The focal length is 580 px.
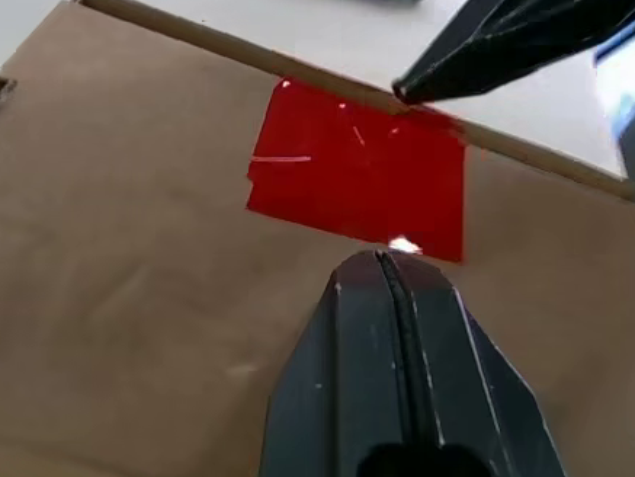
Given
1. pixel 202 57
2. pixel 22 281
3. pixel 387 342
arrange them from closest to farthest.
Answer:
pixel 387 342 → pixel 22 281 → pixel 202 57

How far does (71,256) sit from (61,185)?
0.01 m

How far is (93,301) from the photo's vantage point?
0.09 metres

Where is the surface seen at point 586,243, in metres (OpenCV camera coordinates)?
(0.062, 0.001, 0.129)

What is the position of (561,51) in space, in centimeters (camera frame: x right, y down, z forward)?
(5.3, -4.0, 12.0)

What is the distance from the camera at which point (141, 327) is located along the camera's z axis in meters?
0.09

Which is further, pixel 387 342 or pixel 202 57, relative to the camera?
pixel 202 57

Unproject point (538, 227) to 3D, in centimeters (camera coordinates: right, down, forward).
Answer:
(5.0, -0.3, 12.9)

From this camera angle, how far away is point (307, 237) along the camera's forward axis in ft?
0.36

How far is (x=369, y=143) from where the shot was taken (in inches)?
5.07

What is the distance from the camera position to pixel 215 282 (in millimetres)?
101

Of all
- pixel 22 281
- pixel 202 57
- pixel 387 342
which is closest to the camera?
pixel 387 342

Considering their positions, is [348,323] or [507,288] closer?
[348,323]

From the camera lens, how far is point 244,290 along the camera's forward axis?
0.10 metres

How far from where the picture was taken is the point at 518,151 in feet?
0.45

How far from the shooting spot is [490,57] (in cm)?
12.2

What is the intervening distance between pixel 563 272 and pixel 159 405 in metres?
0.09

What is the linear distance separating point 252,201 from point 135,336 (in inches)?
1.38

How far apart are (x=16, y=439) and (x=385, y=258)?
0.201ft

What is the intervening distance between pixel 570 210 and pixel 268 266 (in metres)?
0.07

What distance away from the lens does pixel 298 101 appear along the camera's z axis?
131mm

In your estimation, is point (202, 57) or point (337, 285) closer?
point (337, 285)

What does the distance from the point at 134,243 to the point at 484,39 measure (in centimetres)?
8.1
